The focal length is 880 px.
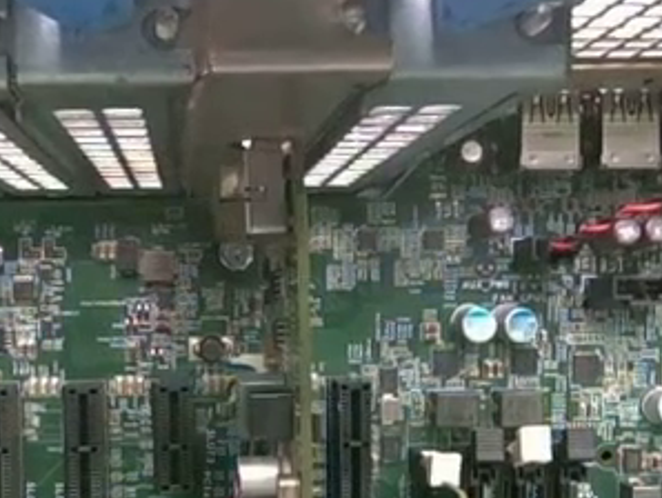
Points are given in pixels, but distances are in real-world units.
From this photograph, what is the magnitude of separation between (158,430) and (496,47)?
12.8cm

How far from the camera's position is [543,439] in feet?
0.640

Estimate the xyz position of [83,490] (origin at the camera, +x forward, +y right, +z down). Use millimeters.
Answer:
(194, -58, 56)

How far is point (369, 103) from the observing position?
0.368ft

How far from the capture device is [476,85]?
0.105 m

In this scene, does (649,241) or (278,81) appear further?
(649,241)

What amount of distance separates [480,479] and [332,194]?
73 millimetres

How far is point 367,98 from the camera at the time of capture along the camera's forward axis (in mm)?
110

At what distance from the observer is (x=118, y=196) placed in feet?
0.657

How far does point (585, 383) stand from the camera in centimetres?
21.6

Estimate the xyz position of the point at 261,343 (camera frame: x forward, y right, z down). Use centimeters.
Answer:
(20.4, -1.7, 2.2)

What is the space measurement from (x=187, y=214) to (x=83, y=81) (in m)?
0.108

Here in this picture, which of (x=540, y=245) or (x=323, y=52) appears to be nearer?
(x=323, y=52)

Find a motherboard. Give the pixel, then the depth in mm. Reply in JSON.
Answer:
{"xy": [52, 303], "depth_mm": 197}

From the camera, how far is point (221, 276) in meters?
0.204

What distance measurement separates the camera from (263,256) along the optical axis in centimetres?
20.5

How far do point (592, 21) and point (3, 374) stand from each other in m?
0.141

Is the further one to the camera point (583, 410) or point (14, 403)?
point (583, 410)
